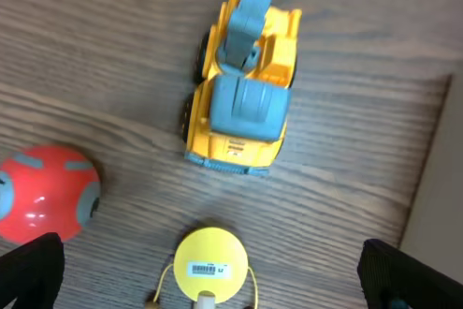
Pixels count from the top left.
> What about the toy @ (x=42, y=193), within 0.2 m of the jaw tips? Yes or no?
Yes
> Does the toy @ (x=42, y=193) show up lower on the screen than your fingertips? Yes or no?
No
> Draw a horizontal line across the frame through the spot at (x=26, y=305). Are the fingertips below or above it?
Above
